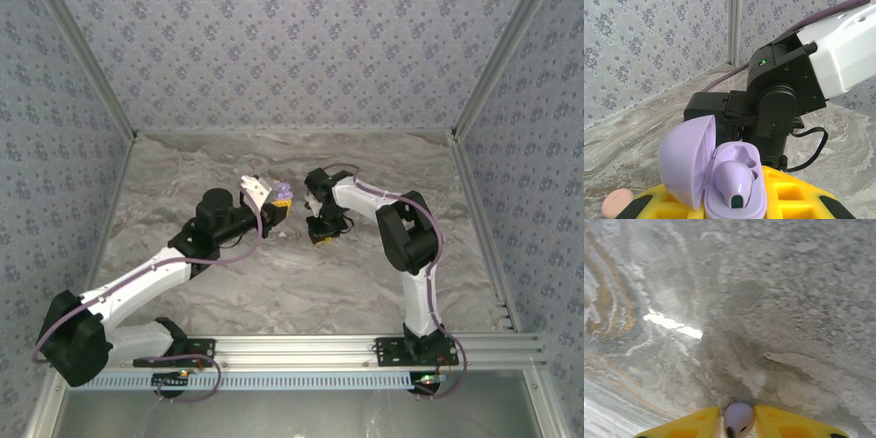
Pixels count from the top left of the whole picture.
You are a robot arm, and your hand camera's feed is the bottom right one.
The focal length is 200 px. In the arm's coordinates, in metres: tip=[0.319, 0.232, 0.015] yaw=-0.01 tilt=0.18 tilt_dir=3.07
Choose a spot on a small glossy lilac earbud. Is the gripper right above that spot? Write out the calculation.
Small glossy lilac earbud: at (739, 419)
Going straight down, the gripper lands at: (738, 413)
Error right in the picture ~ 0.002 m
Error up in the picture ~ 0.006 m, after correcting for the viewing angle (in raw pixels, the point is below the landing spot)
Picture right, in the arm's axes = (cos(yaw), sin(yaw)) = (cos(-0.01), sin(-0.01)) = (1.000, -0.010)
Picture up, in the arm's axes = (-sin(yaw), cos(yaw)) = (0.010, 1.000)
Move = error right * picture right + error up * picture up = 0.002 * (1.000, -0.010) + 0.006 * (0.010, 1.000) = (0.002, 0.006) m
Goal = tip + move = (0.319, 0.232) + (0.002, 0.006) = (0.321, 0.238) m
Length of the move = sqrt(0.002**2 + 0.006**2) = 0.006 m
Lined up (within 0.02 m)? 0.006 < 0.02, so yes
